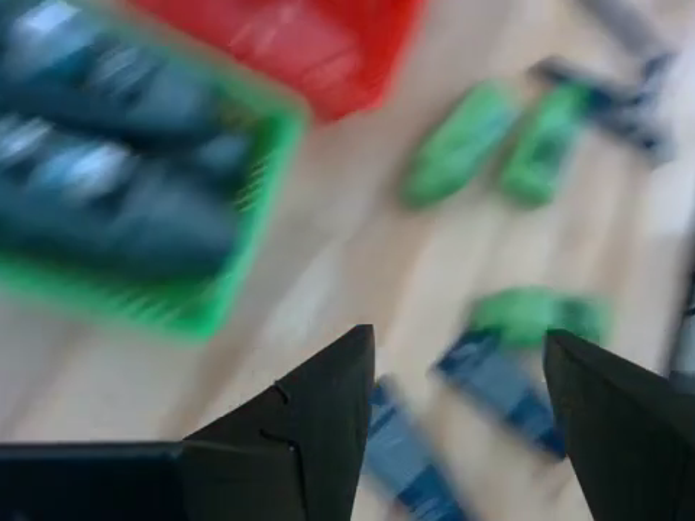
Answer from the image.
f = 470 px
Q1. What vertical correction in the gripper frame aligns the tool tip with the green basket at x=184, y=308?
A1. The gripper should go 2.8 cm down.

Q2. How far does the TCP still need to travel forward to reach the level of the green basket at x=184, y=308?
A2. The green basket at x=184, y=308 is 7.8 cm ahead.

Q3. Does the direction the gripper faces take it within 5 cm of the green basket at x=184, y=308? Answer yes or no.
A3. no

